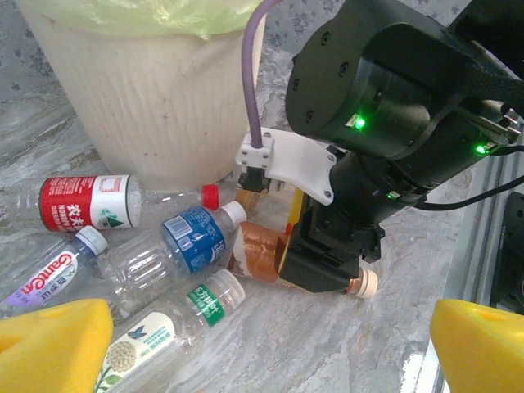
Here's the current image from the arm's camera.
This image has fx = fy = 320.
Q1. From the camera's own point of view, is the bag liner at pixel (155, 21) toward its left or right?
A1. left

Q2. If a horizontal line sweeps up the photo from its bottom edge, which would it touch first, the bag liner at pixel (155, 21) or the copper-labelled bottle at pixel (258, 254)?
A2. the copper-labelled bottle

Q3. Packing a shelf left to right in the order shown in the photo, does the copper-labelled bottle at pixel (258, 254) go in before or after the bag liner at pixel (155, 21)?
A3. after

